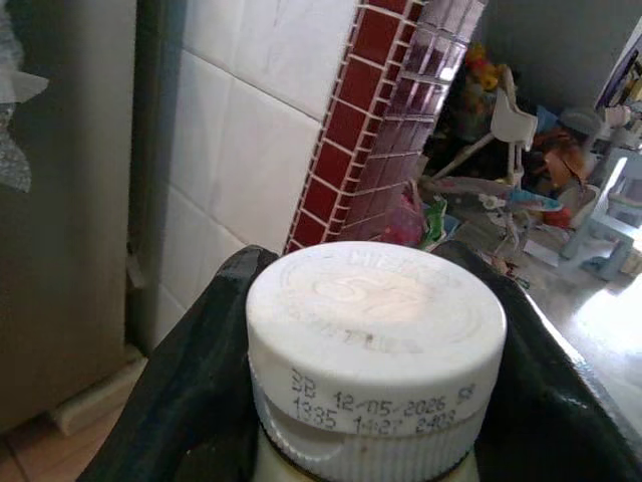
Input: Compare the depth of the surface at (235,150) and the white screw cap at (375,331). Which is farther?
A: the white screw cap at (375,331)
B: the surface at (235,150)
Output: B
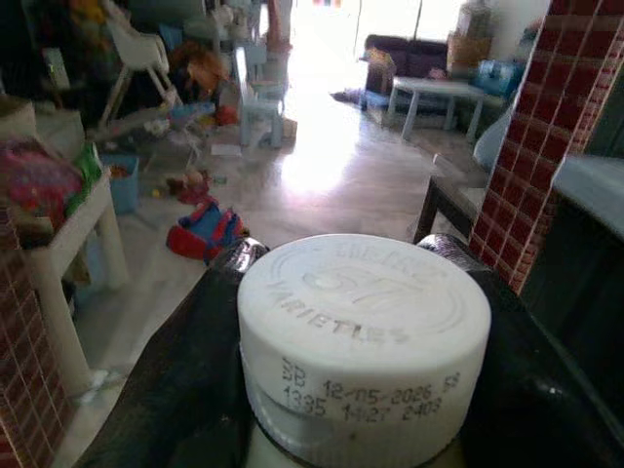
Input: Compare the depth of the surface at (69,370) and the white screw cap at (362,332). Which is farther?
A: the surface at (69,370)
B: the white screw cap at (362,332)
Output: A
